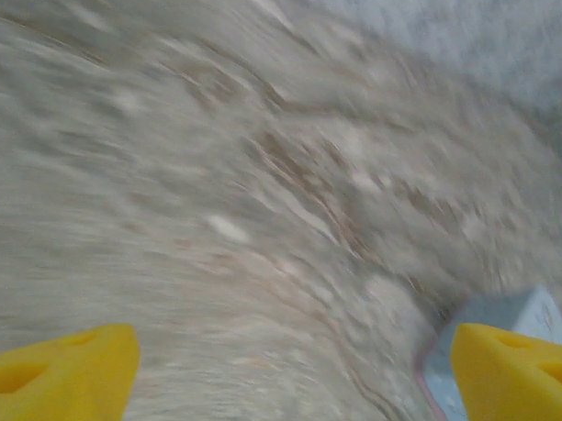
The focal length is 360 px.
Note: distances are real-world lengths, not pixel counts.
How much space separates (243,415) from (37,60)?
0.259 m

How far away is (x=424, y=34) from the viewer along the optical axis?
47.2cm

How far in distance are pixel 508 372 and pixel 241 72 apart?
0.981 feet

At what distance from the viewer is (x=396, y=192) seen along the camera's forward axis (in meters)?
0.373

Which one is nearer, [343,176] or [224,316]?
[224,316]

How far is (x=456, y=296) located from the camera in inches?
14.59

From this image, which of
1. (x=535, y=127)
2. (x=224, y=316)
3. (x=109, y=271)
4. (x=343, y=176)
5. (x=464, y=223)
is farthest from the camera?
(x=535, y=127)

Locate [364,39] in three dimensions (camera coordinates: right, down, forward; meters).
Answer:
(0.101, -0.208, 0.433)

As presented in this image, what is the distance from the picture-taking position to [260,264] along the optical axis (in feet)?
0.870

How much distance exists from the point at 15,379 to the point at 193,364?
15.9 centimetres

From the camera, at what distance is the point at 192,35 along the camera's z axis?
299mm

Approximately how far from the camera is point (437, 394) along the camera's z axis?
0.298m

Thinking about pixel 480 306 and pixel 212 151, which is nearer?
pixel 212 151

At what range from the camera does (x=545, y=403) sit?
0.060 metres

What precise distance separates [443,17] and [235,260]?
0.416 meters

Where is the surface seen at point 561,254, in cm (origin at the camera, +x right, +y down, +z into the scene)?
(42.4, 6.7, 53.0)

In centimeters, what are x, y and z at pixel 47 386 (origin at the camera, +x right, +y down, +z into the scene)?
(-4.1, 3.1, 6.3)

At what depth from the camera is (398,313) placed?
320mm

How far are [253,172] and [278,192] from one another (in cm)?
2.6

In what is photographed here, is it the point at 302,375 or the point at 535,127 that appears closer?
the point at 302,375

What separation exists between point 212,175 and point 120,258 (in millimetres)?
87

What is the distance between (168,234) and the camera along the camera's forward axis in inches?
9.34

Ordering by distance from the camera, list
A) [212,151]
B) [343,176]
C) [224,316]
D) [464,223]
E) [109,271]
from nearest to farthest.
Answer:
1. [109,271]
2. [224,316]
3. [212,151]
4. [343,176]
5. [464,223]
